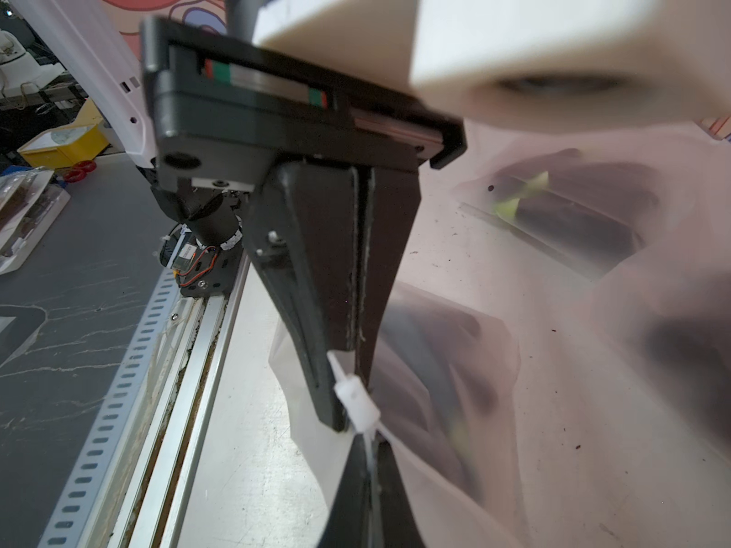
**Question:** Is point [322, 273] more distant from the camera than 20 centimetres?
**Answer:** Nope

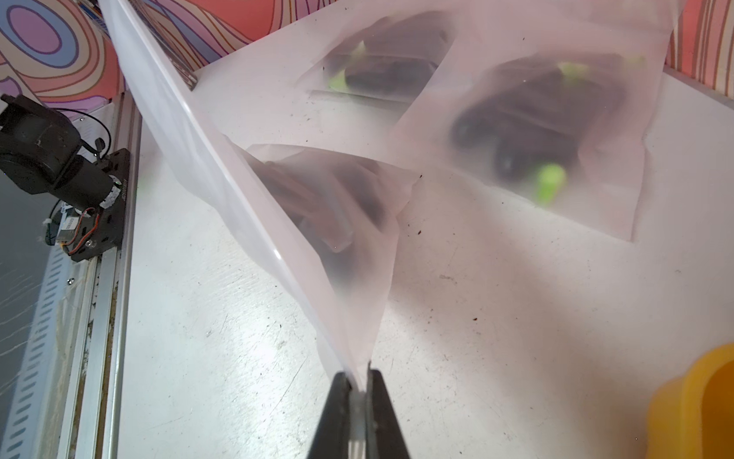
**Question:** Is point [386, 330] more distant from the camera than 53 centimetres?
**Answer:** Nope

